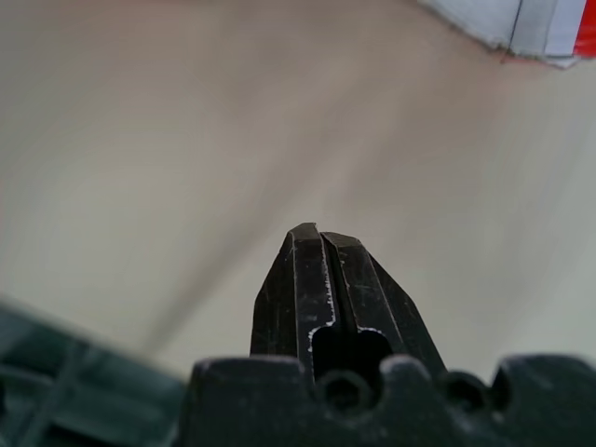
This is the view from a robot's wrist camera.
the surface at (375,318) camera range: 2.5 inches
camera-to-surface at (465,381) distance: 2.3 inches
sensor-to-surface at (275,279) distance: 2.9 inches
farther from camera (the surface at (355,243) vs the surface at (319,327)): the surface at (355,243)
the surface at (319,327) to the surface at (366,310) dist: 0.4 inches
